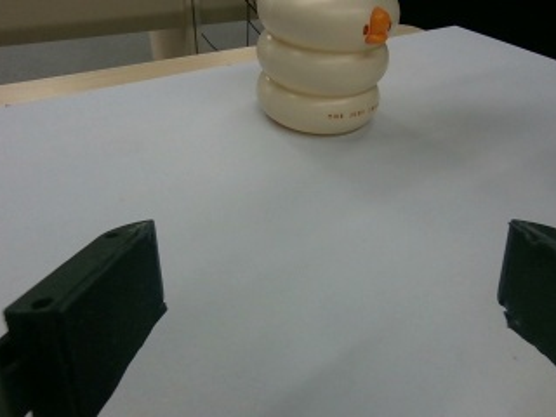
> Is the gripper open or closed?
The gripper is open.
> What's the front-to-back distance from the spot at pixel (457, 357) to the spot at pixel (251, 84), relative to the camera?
20.7 centimeters.
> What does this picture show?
A cream-coloured object made of stacked rounded rings, with a small orange beak-like piece on it, stands on a white surface beyond two dark gripper fingers.
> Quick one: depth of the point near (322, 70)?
It's about 25.8 centimeters away.
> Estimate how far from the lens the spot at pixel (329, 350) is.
It's roughly 16.5 centimeters from the lens.
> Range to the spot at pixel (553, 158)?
Roughly 29.4 centimeters from the viewpoint.
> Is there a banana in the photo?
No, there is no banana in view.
